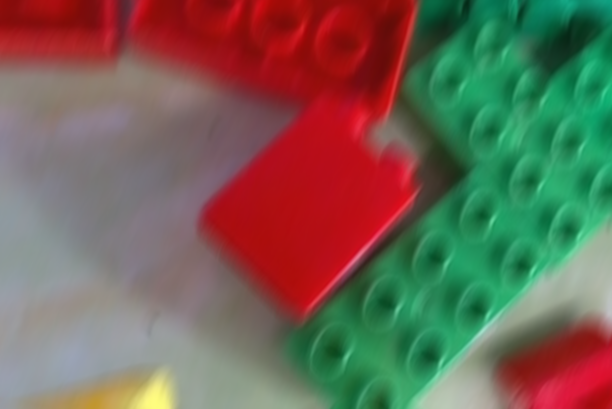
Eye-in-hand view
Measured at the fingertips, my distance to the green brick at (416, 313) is 6.8 centimeters.
